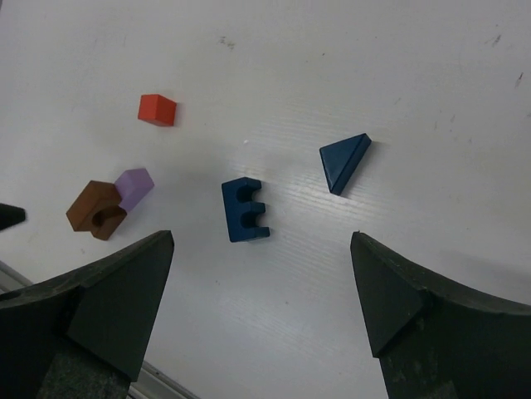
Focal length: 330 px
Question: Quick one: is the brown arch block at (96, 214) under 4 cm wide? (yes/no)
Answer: no

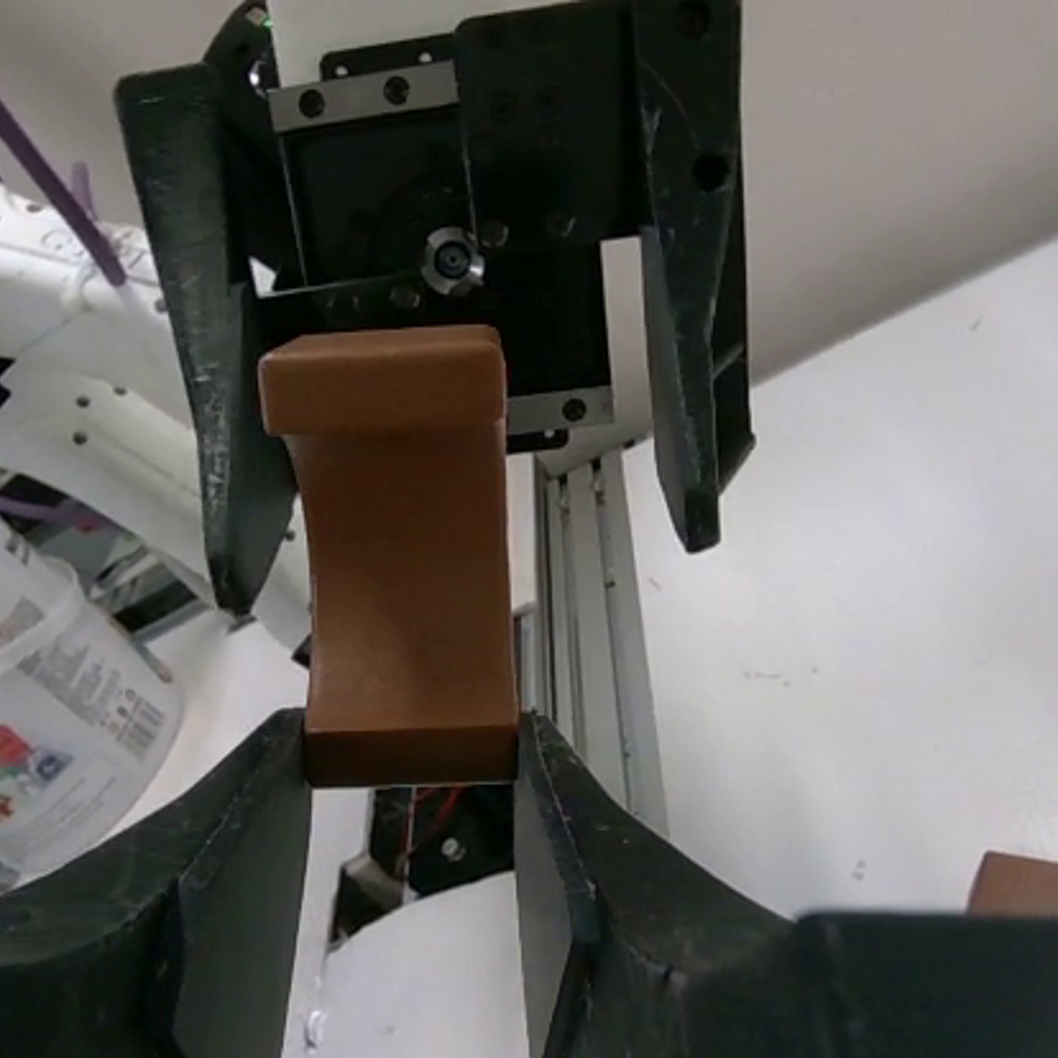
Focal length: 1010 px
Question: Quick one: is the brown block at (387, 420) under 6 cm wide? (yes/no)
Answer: yes

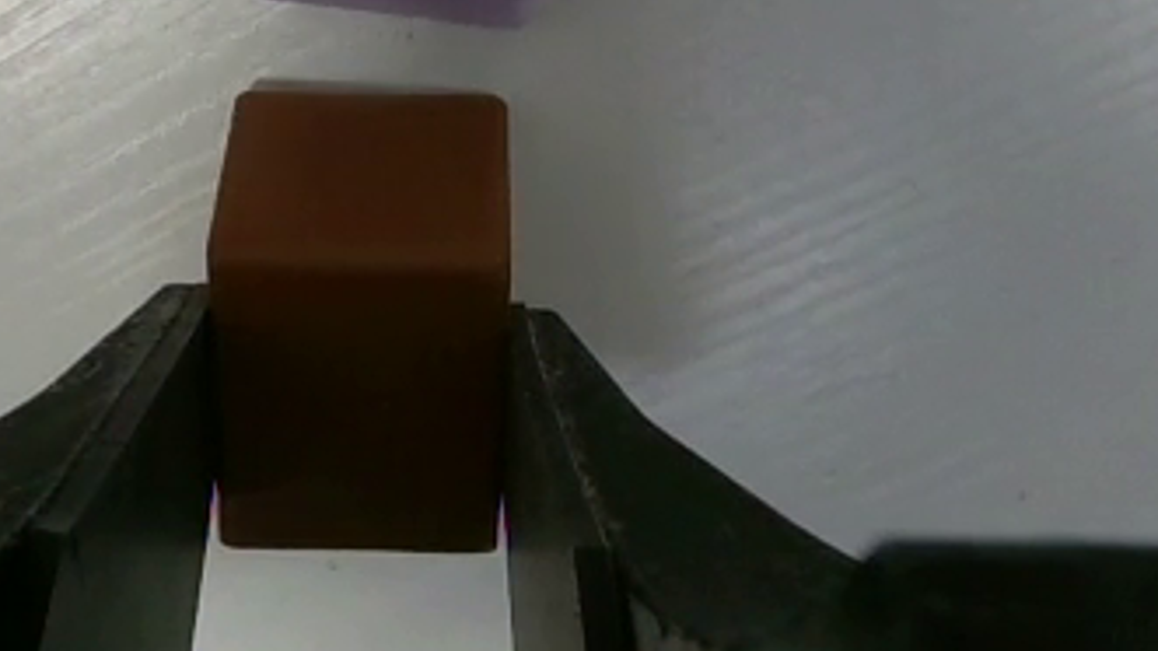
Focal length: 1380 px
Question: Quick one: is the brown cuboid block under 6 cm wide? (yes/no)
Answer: yes

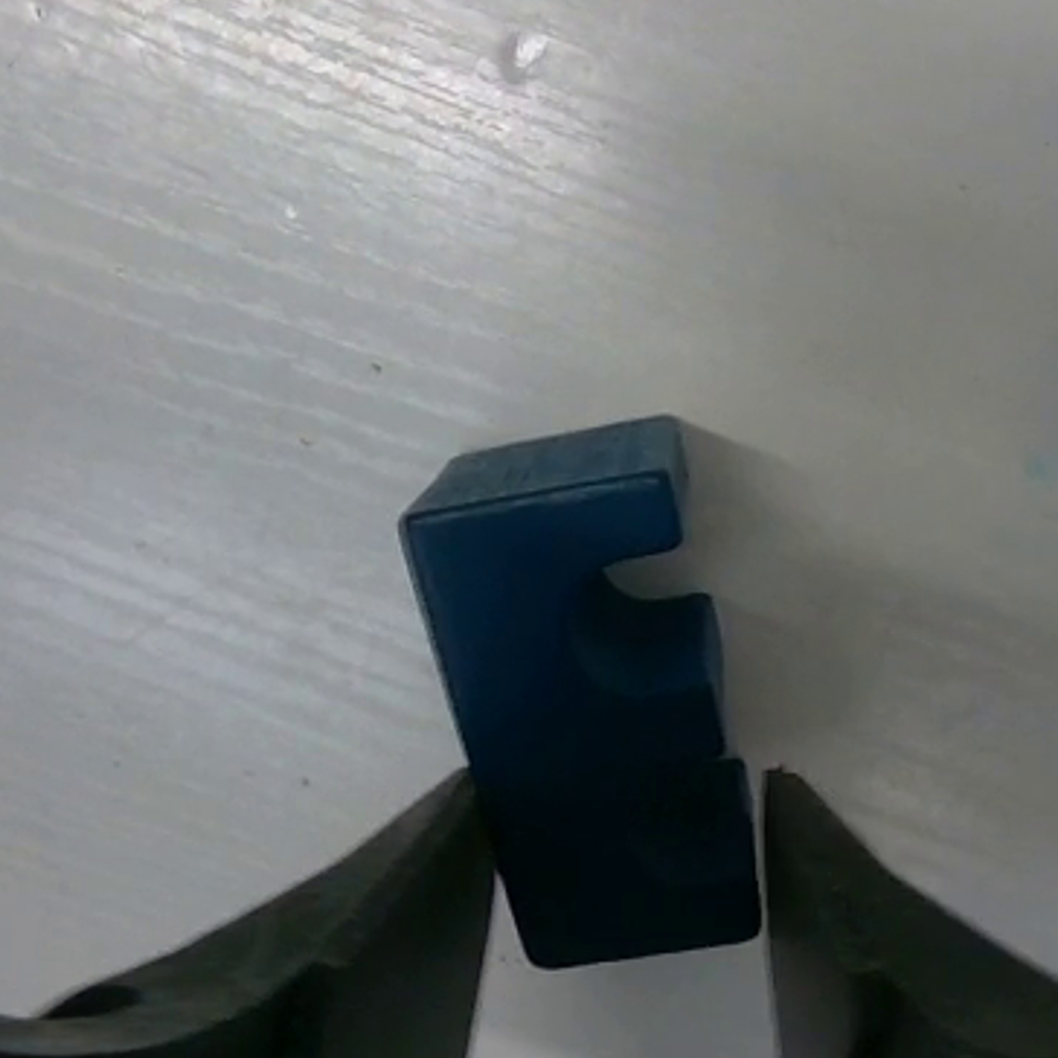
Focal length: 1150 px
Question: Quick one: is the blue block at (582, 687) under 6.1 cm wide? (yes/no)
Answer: yes

